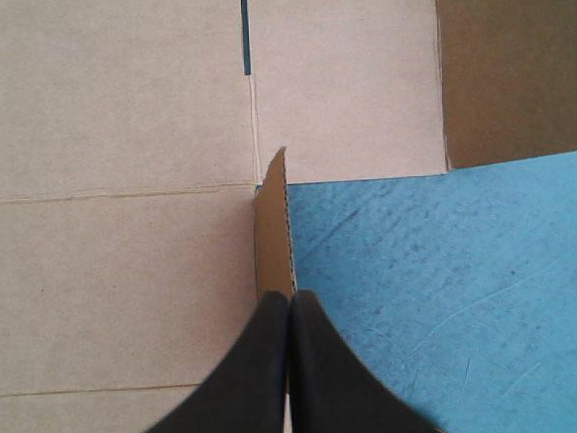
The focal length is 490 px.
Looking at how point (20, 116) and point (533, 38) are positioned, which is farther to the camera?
point (20, 116)

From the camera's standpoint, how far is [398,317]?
26.4cm

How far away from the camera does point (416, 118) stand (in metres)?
0.265

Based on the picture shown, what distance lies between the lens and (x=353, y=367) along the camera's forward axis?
0.086 meters

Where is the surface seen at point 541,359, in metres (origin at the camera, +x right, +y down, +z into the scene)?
(0.133, 0.075, 0.264)

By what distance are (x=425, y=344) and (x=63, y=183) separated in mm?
210

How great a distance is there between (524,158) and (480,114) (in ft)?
0.123

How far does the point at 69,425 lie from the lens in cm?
25.4

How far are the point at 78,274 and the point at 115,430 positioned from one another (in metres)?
0.081

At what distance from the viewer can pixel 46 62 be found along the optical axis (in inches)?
10.27

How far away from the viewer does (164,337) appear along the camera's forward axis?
0.258 meters

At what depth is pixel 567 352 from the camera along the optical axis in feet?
0.868

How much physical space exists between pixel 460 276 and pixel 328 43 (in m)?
0.144

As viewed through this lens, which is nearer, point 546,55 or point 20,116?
point 546,55

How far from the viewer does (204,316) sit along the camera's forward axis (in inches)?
10.22

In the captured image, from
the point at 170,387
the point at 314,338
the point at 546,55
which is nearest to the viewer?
the point at 314,338

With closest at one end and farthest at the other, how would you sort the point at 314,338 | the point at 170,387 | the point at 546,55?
the point at 314,338 < the point at 546,55 < the point at 170,387

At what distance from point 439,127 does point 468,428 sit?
159 millimetres

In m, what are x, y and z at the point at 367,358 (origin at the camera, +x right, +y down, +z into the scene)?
(0.041, 0.075, 0.263)

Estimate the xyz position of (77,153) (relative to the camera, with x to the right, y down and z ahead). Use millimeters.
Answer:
(-113, -34, 260)

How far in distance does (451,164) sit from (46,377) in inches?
9.42

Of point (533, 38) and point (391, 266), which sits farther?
point (391, 266)

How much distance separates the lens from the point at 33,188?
25.9 cm
